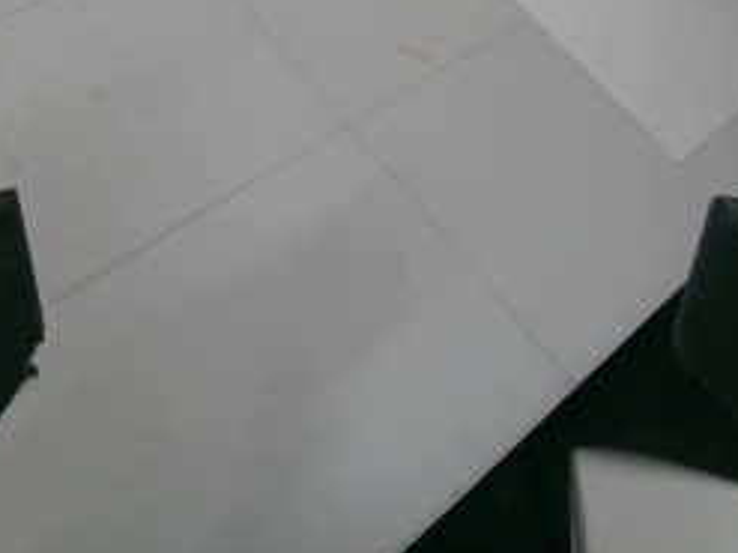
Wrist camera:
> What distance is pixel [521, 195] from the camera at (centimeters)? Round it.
about 22 cm
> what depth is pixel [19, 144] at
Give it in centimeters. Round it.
about 18 cm
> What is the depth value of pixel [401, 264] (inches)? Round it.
about 8 in
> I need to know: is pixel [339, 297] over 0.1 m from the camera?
yes
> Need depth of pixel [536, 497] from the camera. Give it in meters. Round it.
about 0.20 m
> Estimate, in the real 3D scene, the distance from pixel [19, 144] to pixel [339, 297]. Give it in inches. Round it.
about 4 in
